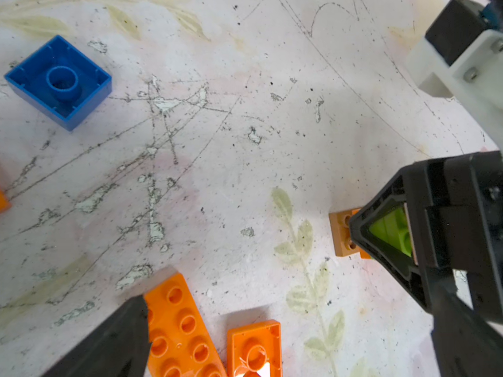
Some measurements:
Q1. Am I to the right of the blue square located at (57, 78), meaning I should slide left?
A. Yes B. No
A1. A.

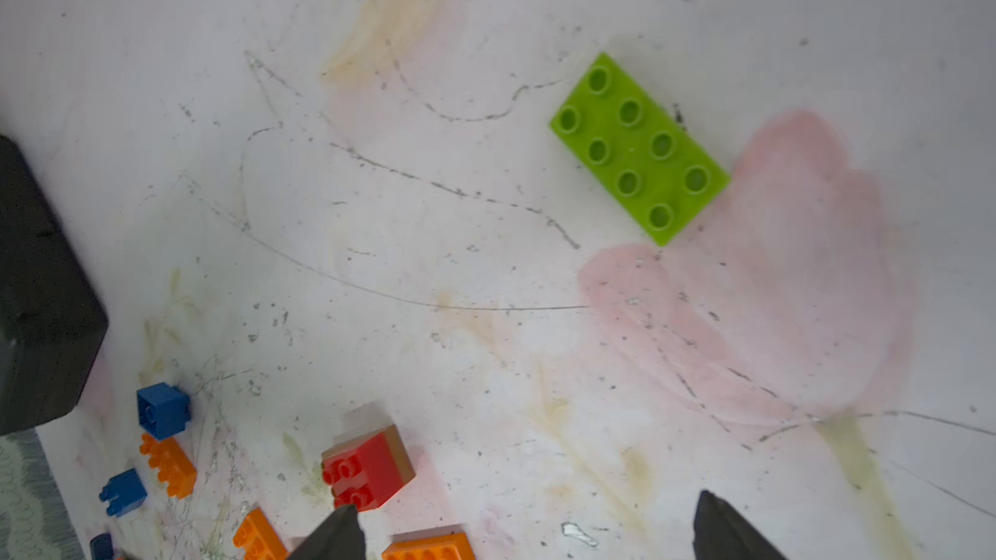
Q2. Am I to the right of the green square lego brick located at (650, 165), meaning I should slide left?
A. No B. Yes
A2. A.

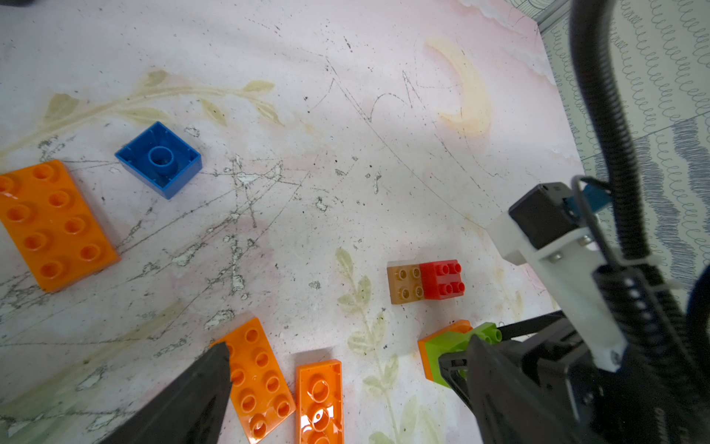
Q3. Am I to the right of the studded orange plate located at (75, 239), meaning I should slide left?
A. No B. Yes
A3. B.

